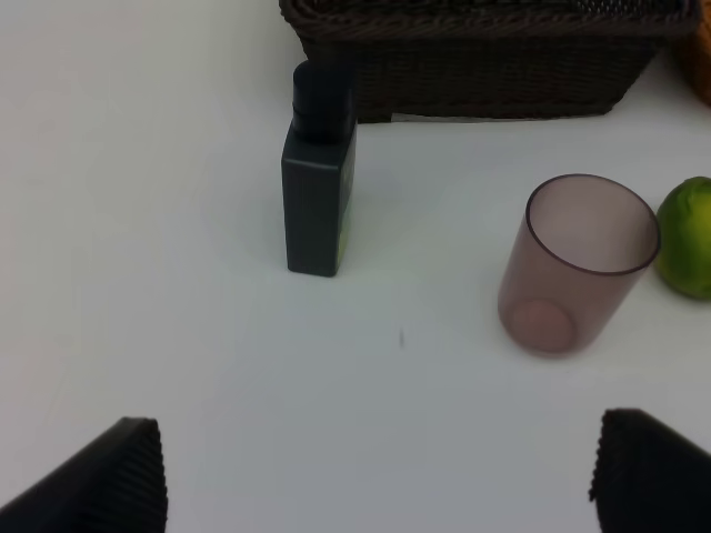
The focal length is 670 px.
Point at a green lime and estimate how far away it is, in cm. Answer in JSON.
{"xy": [688, 238], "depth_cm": 42.6}
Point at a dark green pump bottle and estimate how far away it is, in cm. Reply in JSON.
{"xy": [320, 184], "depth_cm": 37.5}
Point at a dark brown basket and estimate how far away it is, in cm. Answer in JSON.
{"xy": [477, 67], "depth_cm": 49.7}
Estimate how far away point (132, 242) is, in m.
0.463
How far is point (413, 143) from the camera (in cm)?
53.6
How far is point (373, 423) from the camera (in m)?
0.384
